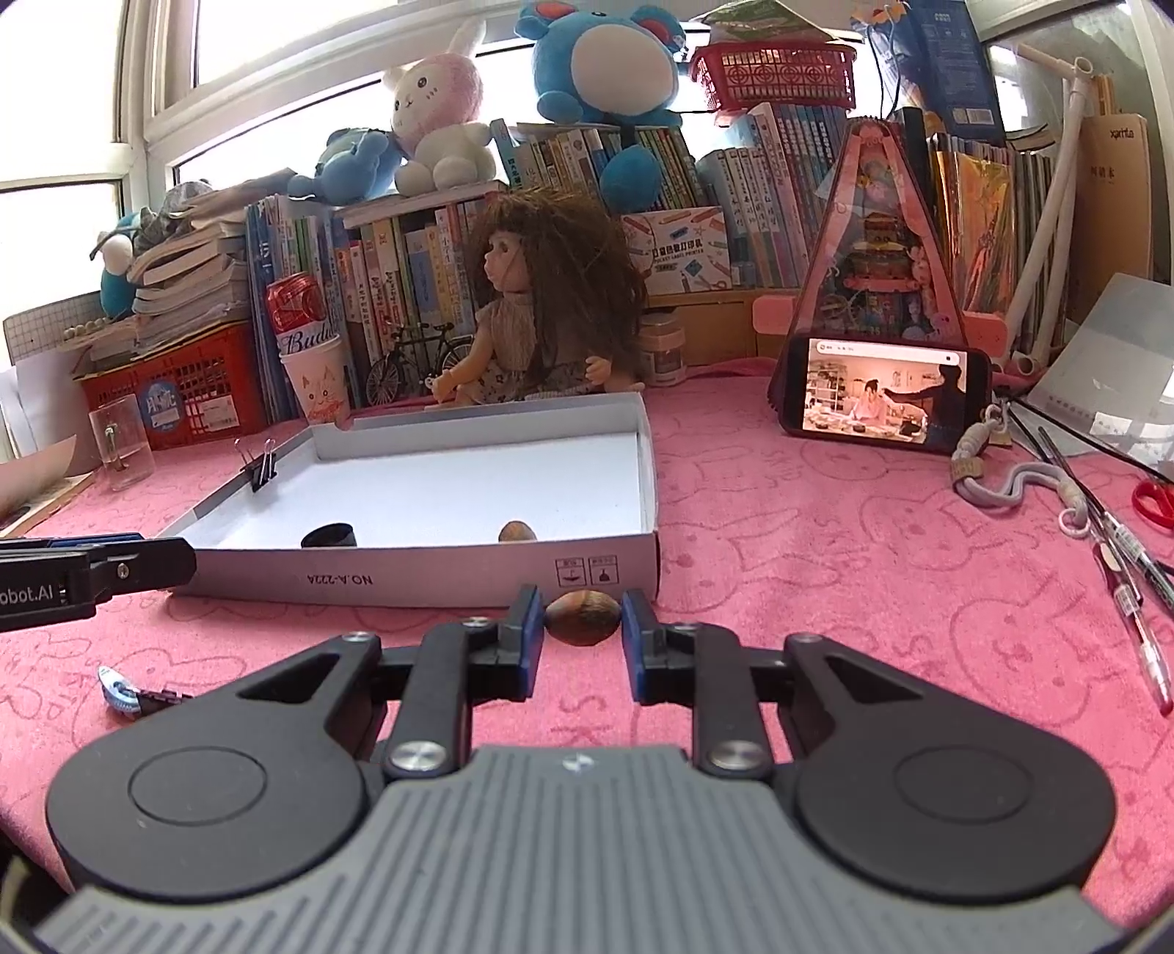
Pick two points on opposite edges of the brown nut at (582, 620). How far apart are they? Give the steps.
True span ~ 1.6 cm
Edges: (582, 588), (582, 646)
Apparent span = 646 - 588 = 58 px
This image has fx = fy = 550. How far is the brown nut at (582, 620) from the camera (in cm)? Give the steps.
Distance = focal length * true span / apparent span = 550 * 1.6 / 58 = 15.2 cm
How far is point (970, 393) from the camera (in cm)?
32.5
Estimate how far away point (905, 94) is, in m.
0.496
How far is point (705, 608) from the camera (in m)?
0.231
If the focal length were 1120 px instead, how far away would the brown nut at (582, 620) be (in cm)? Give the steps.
Distance = focal length * true span / apparent span = 1120 * 1.6 / 58 = 30.9 cm
